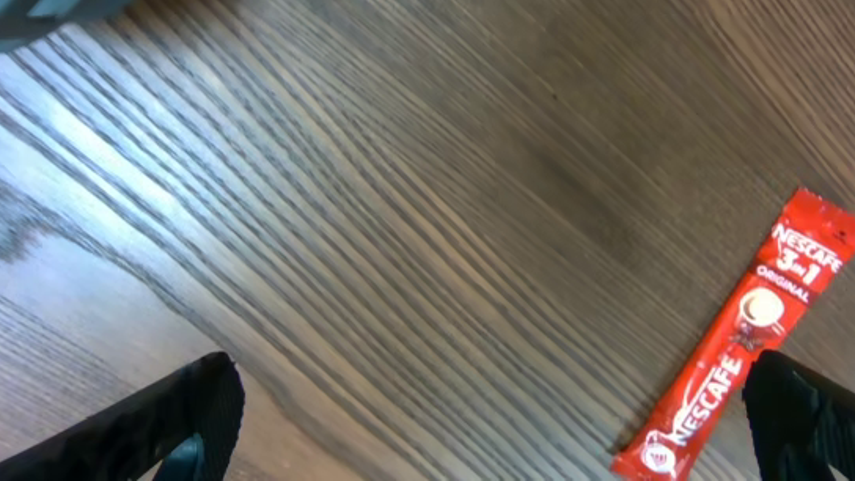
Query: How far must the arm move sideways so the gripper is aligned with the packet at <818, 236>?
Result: Looks like 13.7cm to the right.
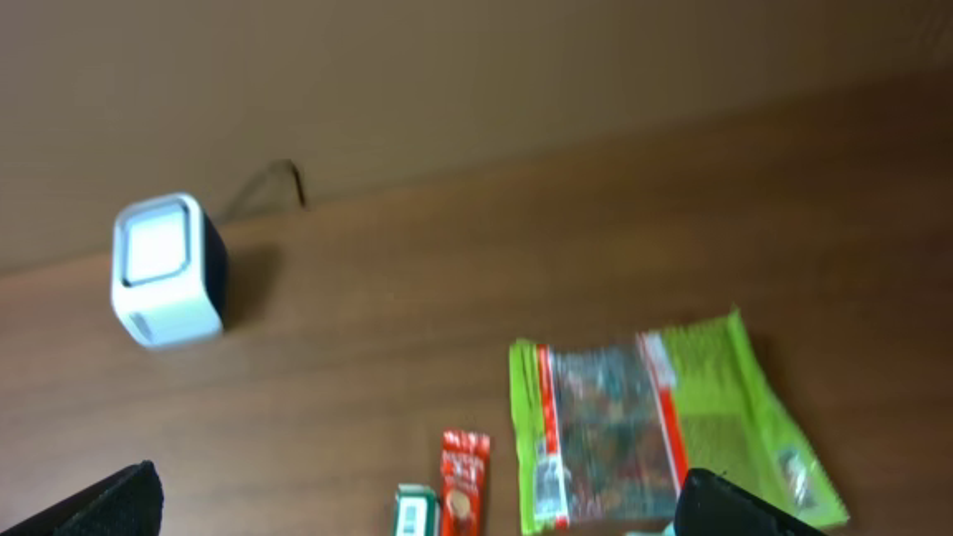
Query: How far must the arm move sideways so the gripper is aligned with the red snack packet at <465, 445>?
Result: Looks like 3.1cm to the right.
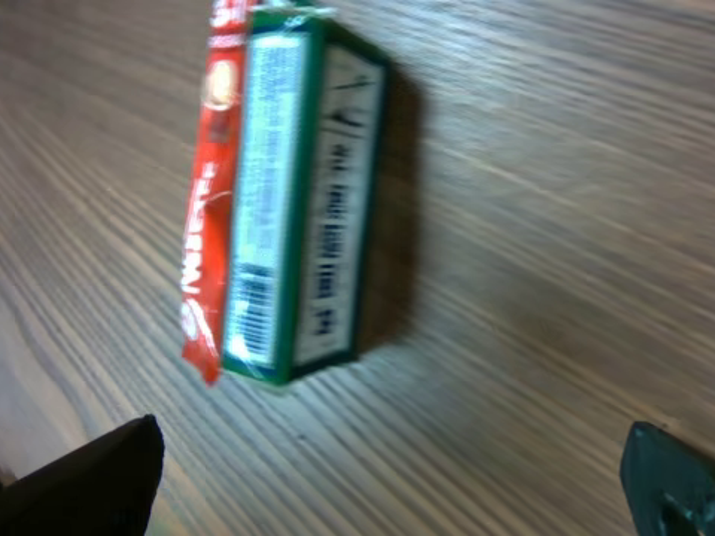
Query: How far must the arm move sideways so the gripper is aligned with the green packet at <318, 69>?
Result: Looks like 1.8cm to the left.
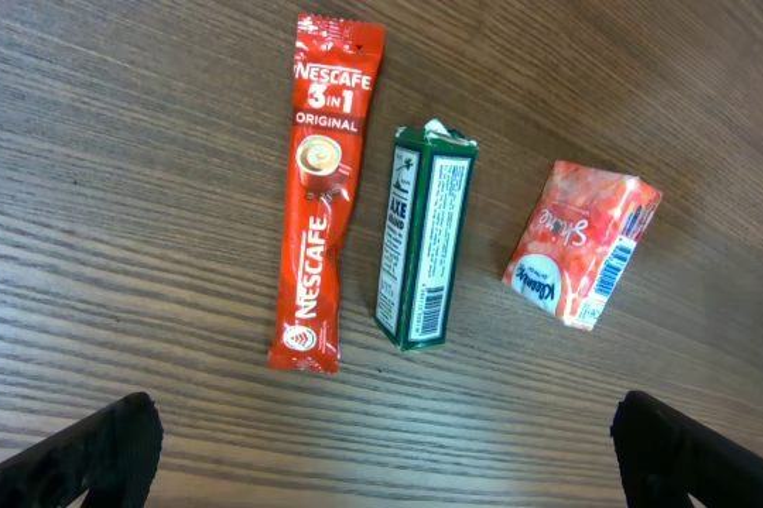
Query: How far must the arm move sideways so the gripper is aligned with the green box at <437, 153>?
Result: Looks like 1.9cm to the right.
